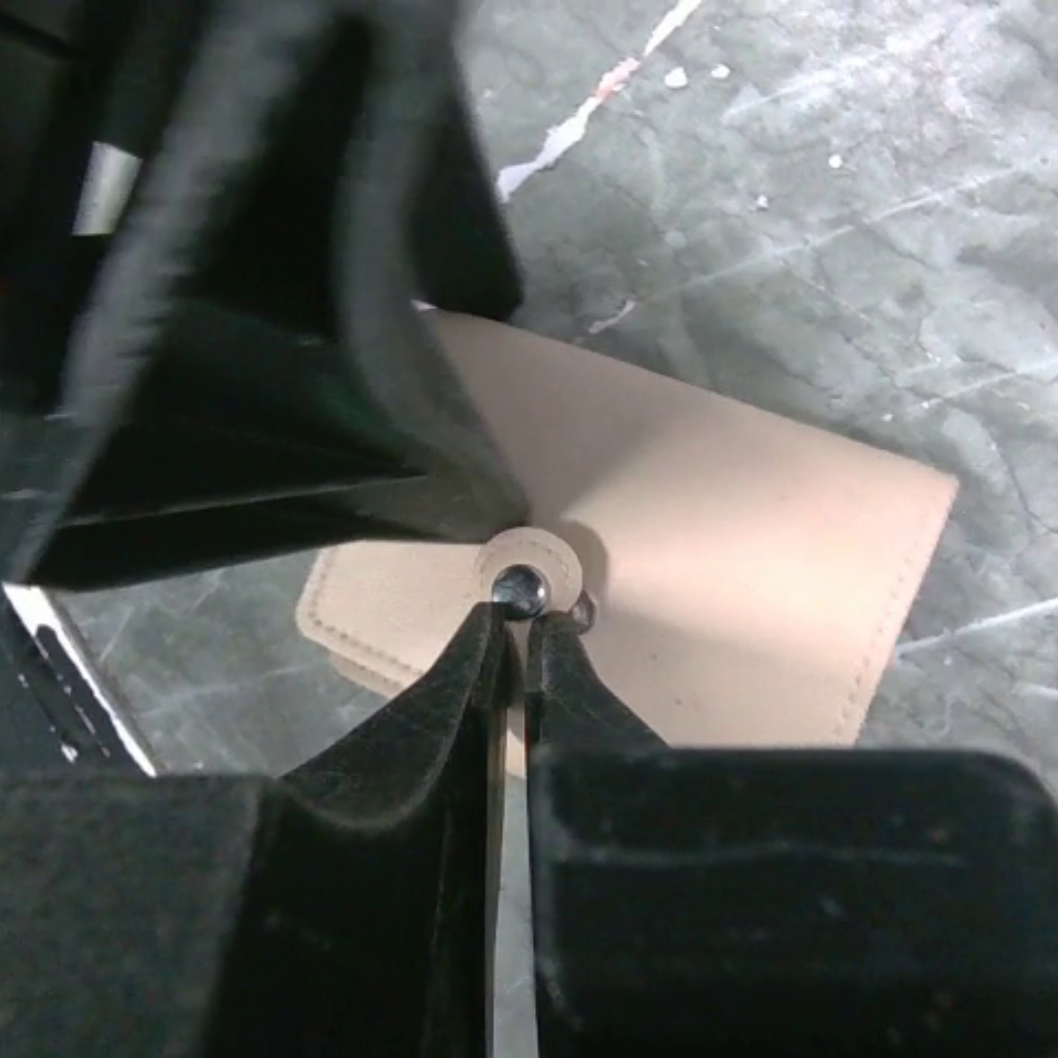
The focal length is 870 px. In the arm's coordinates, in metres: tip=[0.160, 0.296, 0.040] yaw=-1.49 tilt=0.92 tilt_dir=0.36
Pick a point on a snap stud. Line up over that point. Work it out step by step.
Snap stud: pixel (516, 587)
Spot straight below the gripper: (593, 603)
Offset right in the image ~ -0.004 m
Offset up in the image ~ 0.005 m
Image right, in the arm's axes = (cos(yaw), sin(yaw)) = (cos(-1.49), sin(-1.49)) = (0.081, -0.997)
Image up, in the arm's axes = (-sin(yaw), cos(yaw)) = (0.997, 0.081)
Move = offset right * image right + offset up * image up = -0.004 * (0.081, -0.997) + 0.005 * (0.997, 0.081) = (0.005, 0.004) m
Goal = tip + move = (0.160, 0.296) + (0.005, 0.004) = (0.165, 0.300) m
Length of the move = sqrt(0.005**2 + 0.004**2) = 0.006 m
Lined up to begin with (within 0.02 m)? 0.006 < 0.02, so yes
